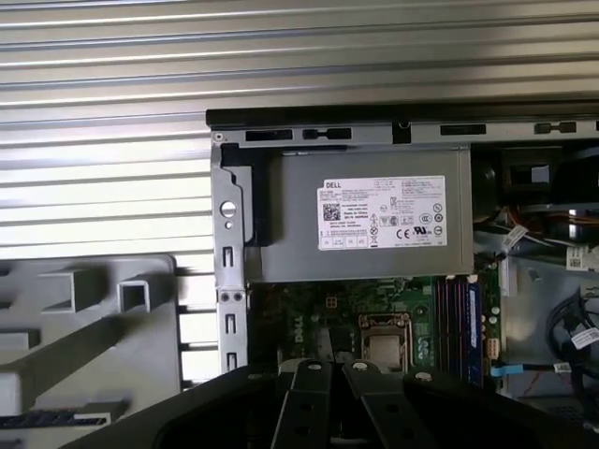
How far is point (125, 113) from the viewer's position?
0.377m

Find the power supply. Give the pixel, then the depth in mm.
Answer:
[374,225], 224 mm

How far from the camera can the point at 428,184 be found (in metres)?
0.223

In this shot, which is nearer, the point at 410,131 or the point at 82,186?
the point at 410,131

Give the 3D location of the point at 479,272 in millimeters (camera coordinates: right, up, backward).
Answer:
(179, -44, -367)

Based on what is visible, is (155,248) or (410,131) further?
(155,248)

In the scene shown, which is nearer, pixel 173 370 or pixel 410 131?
pixel 410 131

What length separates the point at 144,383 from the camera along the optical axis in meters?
0.378

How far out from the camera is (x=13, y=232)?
38.1cm

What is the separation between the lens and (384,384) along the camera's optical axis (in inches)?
4.19

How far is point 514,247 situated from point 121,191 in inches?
15.91

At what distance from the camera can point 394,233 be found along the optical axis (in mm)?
224

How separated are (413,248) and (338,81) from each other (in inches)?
8.69

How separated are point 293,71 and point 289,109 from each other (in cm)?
18.6

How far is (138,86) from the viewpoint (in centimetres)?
37.6

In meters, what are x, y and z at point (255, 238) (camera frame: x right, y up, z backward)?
(-0.025, -0.006, -0.212)

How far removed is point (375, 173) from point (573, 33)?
314 millimetres

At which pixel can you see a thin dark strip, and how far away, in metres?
[61, 417], 0.366 metres

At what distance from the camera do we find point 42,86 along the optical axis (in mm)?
377
